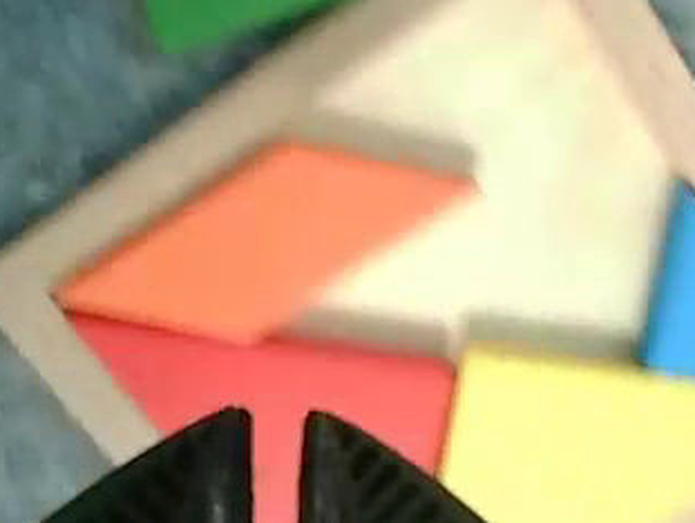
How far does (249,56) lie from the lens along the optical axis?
174 mm

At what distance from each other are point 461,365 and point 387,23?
0.201ft

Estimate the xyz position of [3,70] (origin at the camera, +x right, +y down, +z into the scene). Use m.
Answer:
(-0.059, -0.033, 0.170)

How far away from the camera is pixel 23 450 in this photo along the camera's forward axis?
18.4 centimetres

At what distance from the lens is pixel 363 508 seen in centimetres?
11.1

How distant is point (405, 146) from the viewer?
0.583 ft

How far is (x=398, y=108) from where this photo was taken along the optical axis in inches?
6.93

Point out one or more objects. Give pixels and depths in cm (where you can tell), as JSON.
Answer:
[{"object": "yellow triangle", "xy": [602, 452], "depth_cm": 18.6}, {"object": "square wooden tray", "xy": [262, 74], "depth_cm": 16.6}, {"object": "orange parallelogram", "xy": [267, 238], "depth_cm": 17.2}, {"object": "red triangle", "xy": [291, 396]}]

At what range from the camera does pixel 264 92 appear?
167 mm

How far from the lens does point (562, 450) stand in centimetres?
18.5

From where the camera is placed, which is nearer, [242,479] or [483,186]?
[242,479]

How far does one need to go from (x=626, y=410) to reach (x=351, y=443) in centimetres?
8.1

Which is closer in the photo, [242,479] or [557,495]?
[242,479]

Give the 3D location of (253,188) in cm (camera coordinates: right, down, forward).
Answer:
(-1.6, -1.2, 17.0)

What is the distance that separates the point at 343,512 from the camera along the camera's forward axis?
0.371ft

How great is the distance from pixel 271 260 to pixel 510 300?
45 mm
